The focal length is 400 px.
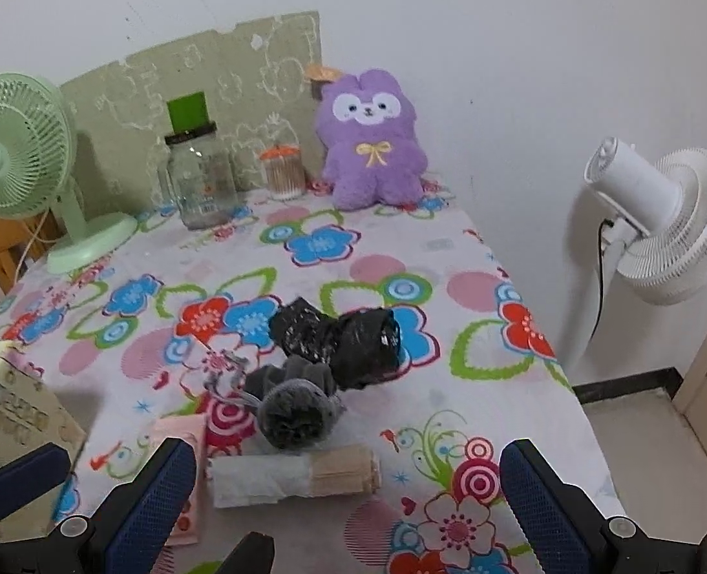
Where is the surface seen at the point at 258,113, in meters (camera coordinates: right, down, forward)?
(-0.148, -0.279, 0.581)

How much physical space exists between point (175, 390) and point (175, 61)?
0.526 meters

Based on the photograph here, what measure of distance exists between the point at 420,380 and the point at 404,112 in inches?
15.55

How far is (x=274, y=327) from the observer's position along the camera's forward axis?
294 millimetres

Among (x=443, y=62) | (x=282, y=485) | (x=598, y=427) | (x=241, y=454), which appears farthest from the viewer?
(x=598, y=427)

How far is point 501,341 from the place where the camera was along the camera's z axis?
0.286 m

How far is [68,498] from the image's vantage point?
0.189m

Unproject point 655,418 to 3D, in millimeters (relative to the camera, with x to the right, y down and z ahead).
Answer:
(979, 386, 957)

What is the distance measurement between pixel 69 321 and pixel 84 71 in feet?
1.472

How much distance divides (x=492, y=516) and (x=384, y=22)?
62.3 centimetres

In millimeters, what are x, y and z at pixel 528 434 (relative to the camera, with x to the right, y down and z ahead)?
(108, 87, 214)

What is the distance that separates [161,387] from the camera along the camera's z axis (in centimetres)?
27.6

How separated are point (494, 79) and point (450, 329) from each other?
480mm

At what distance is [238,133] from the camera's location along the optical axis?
0.595 meters

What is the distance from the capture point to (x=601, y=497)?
0.169 m

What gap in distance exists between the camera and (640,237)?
1.734 ft

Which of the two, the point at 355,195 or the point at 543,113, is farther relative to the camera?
the point at 543,113

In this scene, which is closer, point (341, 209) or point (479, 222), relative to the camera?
point (341, 209)

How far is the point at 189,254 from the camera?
1.521ft

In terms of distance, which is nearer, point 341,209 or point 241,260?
point 241,260

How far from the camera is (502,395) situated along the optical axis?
0.242 meters

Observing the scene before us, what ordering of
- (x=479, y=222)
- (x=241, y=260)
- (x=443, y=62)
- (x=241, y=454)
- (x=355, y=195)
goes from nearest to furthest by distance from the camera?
(x=241, y=454)
(x=241, y=260)
(x=355, y=195)
(x=443, y=62)
(x=479, y=222)
